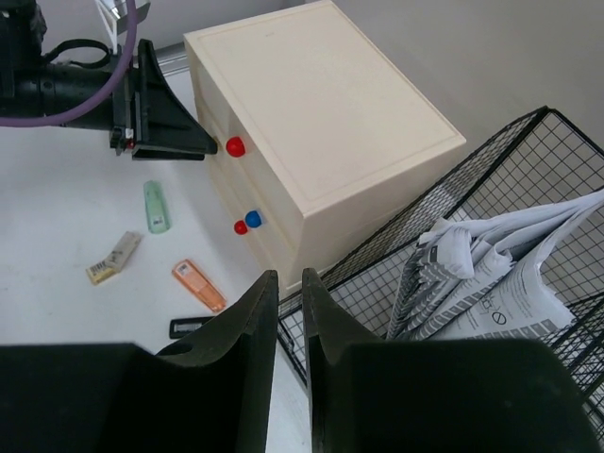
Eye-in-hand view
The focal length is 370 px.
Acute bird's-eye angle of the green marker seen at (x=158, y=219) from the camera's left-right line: 70°
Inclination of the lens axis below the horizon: 61°
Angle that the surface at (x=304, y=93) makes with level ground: 1°
